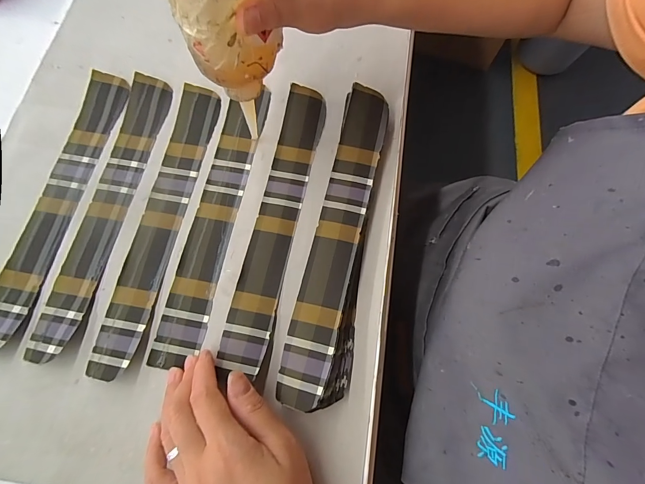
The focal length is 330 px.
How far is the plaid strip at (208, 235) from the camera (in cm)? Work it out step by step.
Endpoints: (244, 120), (165, 370)
Physical size ~ 22.5 cm
Size in pixels = sqrt((244 - 165)**2 + (370 - 120)**2) = 262 px
Depth = focal length * physical size / size in pixels = 330 * 22.5 / 262 = 28.3 cm
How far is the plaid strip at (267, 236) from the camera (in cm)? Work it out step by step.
Endpoints: (306, 89), (223, 388)
Physical size ~ 26.2 cm
Size in pixels = sqrt((306 - 223)**2 + (388 - 89)**2) = 310 px
Depth = focal length * physical size / size in pixels = 330 * 26.2 / 310 = 27.9 cm
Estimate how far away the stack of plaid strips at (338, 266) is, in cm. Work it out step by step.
Endpoints: (376, 91), (306, 412)
Physical size ~ 26.3 cm
Size in pixels = sqrt((376 - 306)**2 + (412 - 91)**2) = 329 px
Depth = focal length * physical size / size in pixels = 330 * 26.3 / 329 = 26.4 cm
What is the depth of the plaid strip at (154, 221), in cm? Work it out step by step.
Endpoints: (206, 88), (103, 381)
Physical size ~ 26.3 cm
Size in pixels = sqrt((206 - 103)**2 + (381 - 88)**2) = 311 px
Depth = focal length * physical size / size in pixels = 330 * 26.3 / 311 = 27.9 cm
